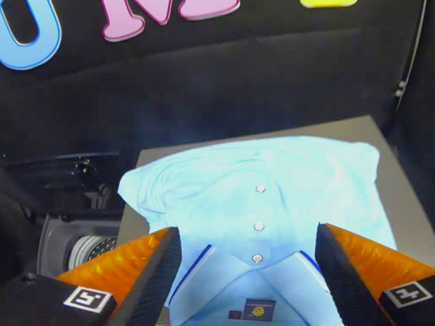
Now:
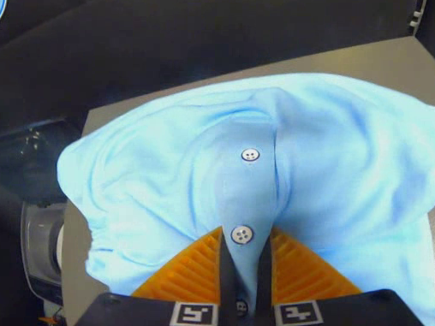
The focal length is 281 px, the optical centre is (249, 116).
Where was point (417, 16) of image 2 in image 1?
[402, 86]
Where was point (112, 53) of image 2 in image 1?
[144, 104]
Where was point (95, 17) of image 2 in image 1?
[134, 72]
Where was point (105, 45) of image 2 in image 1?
[139, 97]
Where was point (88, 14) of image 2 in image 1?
[129, 69]
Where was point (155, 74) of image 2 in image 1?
[177, 125]
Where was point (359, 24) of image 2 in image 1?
[350, 93]
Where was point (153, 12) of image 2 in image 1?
[183, 75]
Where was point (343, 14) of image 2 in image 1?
[337, 85]
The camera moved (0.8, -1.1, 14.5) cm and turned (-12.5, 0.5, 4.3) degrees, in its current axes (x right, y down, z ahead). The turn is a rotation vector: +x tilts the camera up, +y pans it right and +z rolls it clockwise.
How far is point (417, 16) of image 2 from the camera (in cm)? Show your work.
Same point in image 1: (402, 86)
Lens distortion: too large to triangulate
Depth by eye ≈ 66.4 cm
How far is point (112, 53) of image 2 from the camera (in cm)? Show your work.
Same point in image 1: (144, 104)
Lens distortion: too large to triangulate
Depth by eye ≈ 61.0 cm
